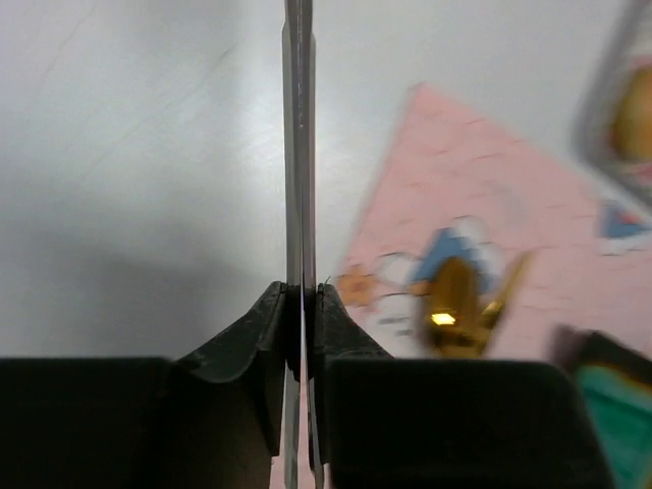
[request] Tell me how far into the scene the thin metal utensil located at column 299, row 153 sits, measured from the camera. Give it in mm. A rough figure will do.
[reply] ~223 millimetres
[request] Tell me how far into the scene the pink placemat located at column 479, row 194 sits, measured from the camera. Give it in mm. A rough figure will do.
[reply] ~267 millimetres
[request] Tell me how far into the scene the surface at column 238, row 214 sits, measured from the camera. Give it in mm. A rough figure will do.
[reply] ~218 millimetres
[request] Tell me how far into the scene the table located at column 122, row 153 sits, measured from the camera. Give it in mm. A rough figure will do.
[reply] ~195 millimetres
[request] Tell me how far into the scene the surface at column 21, row 148 sits, measured from the camera. Give it in mm. A rough figure will do.
[reply] ~181 millimetres
[request] Tell me how far into the scene the surface at column 28, row 173 sits, measured from the camera. Give it in mm. A rough figure will do.
[reply] ~183 millimetres
[request] Tell me the distance from the camera to the surface at column 310, row 283. Give it in mm. A rough figure will do.
[reply] ~239 millimetres
